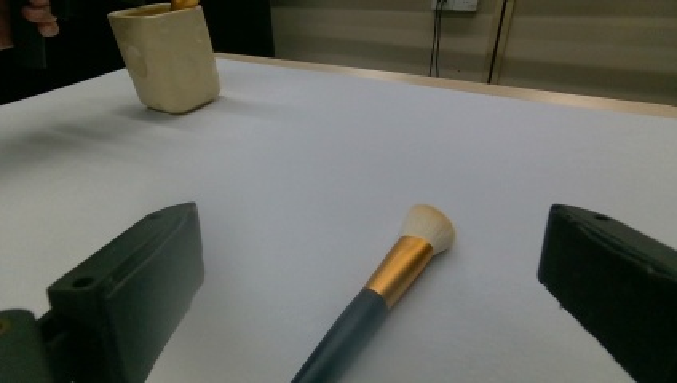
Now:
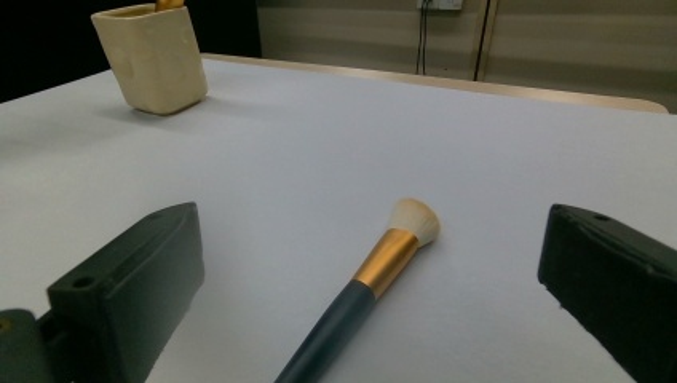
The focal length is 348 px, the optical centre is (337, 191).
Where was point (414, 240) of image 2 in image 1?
[428, 247]
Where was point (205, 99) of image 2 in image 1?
[217, 99]
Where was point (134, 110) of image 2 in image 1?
[148, 109]
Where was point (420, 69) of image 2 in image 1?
[433, 71]
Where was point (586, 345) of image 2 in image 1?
[610, 365]
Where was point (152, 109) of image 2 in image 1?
[165, 108]
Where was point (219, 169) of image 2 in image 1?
[230, 170]
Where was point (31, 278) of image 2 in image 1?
[42, 276]
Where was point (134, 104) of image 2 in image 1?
[148, 103]
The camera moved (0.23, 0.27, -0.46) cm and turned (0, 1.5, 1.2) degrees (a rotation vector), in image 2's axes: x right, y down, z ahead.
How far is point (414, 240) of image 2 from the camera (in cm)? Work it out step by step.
In image 1: (428, 247)
Lens distortion: small
With the camera's turn undone = (428, 247) rotated by (0, -1.5, -1.2) degrees = (419, 245)
Parallax in x = 419 - 414 = 5 px, too small to triangulate
Depth ~ 20.2 cm
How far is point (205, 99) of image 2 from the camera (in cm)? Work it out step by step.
In image 1: (217, 99)
Lens distortion: small
With the camera's turn undone = (217, 99) rotated by (0, -1.5, -1.2) degrees = (205, 101)
Parallax in y = 101 - 99 = 2 px, too small to triangulate
Depth ~ 44.9 cm
